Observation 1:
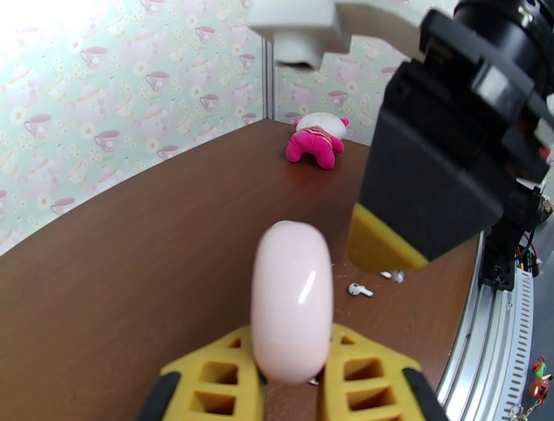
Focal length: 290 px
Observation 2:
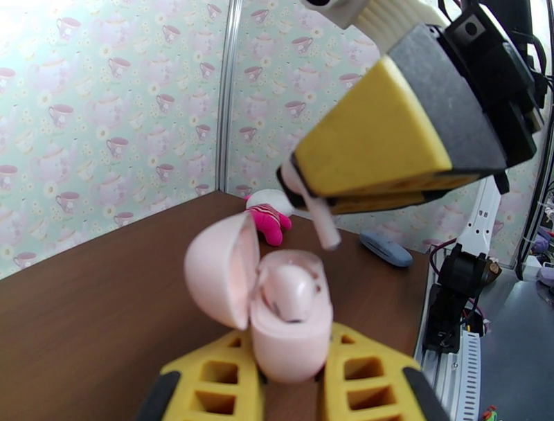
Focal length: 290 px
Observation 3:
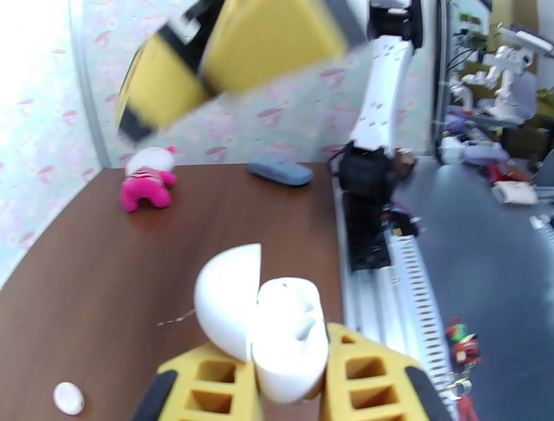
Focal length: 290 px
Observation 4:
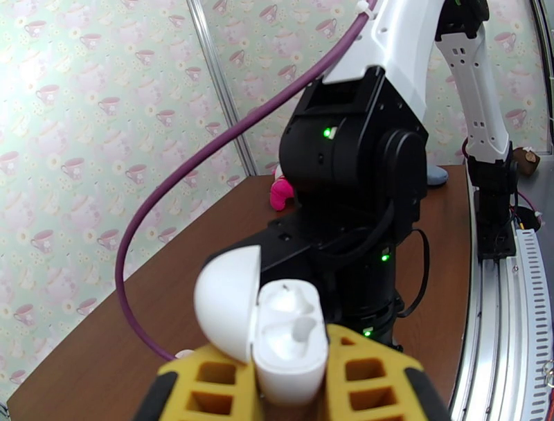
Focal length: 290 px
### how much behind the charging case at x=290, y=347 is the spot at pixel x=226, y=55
854 millimetres, approximately.

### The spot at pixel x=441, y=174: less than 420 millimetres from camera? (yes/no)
No

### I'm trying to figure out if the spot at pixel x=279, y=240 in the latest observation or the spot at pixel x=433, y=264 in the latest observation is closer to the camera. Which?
That's the spot at pixel x=279, y=240 in the latest observation.

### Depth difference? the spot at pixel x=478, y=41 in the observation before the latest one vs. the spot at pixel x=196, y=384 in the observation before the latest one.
About 3274 millimetres further away.

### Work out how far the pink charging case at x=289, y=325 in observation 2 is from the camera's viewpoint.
It's 62 millimetres away.

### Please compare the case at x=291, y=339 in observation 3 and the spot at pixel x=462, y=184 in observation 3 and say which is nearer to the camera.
The case at x=291, y=339 in observation 3 is nearer the lens.

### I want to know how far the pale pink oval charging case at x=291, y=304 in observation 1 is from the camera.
Somewhere near 61 millimetres.

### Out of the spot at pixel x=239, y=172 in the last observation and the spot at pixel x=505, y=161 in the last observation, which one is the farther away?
Looks like the spot at pixel x=239, y=172 in the last observation.

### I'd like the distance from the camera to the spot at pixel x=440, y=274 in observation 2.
411 millimetres, roughly.

